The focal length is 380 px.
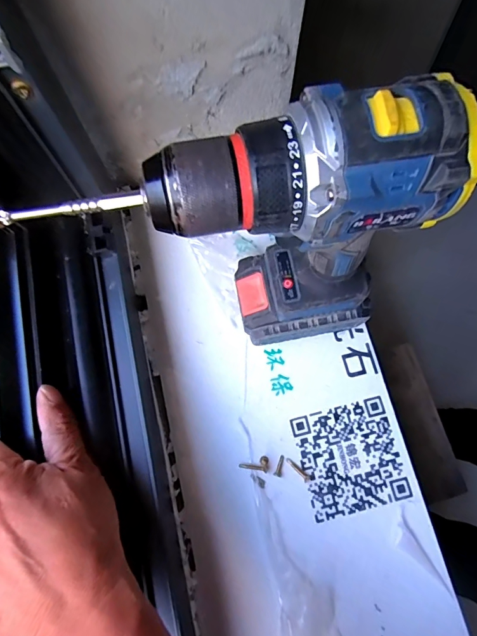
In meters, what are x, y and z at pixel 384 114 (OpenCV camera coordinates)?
(0.054, -0.075, 0.141)

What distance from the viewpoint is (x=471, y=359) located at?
139.5 centimetres

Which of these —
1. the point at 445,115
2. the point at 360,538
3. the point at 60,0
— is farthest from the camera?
the point at 360,538

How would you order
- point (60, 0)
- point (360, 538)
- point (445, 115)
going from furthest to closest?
point (360, 538), point (60, 0), point (445, 115)

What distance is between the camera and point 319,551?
0.330m

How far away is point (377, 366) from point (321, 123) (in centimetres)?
27.8

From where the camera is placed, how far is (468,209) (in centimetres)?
145.0

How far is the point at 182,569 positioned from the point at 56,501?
147 mm

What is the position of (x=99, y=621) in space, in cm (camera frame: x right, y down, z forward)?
(-7.3, 15.9, 19.9)

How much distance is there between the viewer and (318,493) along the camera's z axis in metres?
0.342

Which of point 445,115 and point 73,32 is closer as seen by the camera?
point 445,115

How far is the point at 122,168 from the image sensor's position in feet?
1.292

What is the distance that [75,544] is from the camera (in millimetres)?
220

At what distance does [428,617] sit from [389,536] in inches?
2.63

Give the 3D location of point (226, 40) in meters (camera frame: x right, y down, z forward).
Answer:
(-0.009, -0.208, 0.288)

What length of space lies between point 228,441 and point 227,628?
0.150 metres

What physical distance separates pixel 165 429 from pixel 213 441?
0.046 metres

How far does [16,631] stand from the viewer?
205 mm

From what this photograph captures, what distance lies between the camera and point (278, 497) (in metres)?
0.340

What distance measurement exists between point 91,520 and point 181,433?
5.15 inches

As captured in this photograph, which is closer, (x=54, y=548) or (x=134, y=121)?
(x=54, y=548)

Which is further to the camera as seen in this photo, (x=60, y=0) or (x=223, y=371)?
(x=223, y=371)

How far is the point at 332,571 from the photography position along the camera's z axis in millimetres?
327
